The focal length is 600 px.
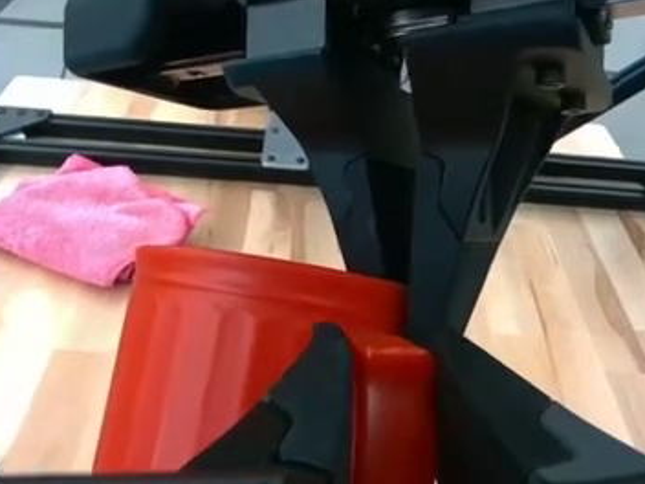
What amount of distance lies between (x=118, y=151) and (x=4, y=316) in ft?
0.676

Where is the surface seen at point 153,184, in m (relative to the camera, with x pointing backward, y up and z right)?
(-0.614, 0.059, -0.174)

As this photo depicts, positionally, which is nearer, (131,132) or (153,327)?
(153,327)

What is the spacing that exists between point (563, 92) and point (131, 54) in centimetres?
10.7

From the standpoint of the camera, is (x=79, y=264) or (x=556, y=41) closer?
(x=556, y=41)

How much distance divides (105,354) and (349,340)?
0.416 m

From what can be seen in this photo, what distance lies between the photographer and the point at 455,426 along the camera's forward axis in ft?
0.258

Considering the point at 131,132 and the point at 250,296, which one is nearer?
the point at 250,296

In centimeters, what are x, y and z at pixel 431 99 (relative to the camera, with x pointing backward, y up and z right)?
(-13.7, 3.3, 2.5)

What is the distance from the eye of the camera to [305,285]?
112 mm

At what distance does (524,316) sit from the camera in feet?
1.917

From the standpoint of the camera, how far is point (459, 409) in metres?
0.078

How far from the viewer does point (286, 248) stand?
559mm

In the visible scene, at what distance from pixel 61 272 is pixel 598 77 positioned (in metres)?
0.479

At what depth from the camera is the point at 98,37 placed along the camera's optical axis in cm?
15.4

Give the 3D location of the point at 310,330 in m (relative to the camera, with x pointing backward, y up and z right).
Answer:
(-0.112, -0.017, -0.002)

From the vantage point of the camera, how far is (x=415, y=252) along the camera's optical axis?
0.143 m

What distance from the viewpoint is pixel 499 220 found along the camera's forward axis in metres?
0.143

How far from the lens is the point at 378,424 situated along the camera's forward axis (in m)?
0.088

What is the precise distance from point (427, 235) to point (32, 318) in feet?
1.432

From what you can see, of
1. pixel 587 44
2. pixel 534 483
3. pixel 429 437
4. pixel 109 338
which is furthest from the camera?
pixel 109 338

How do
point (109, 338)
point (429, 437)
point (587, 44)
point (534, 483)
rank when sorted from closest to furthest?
point (534, 483) → point (429, 437) → point (587, 44) → point (109, 338)

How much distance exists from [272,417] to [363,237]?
88 millimetres
